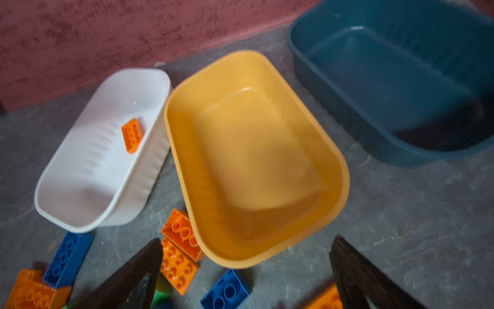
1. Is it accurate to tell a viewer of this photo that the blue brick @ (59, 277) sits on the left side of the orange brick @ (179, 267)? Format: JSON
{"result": "yes"}
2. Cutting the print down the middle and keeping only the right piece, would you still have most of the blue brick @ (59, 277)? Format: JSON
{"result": "no"}
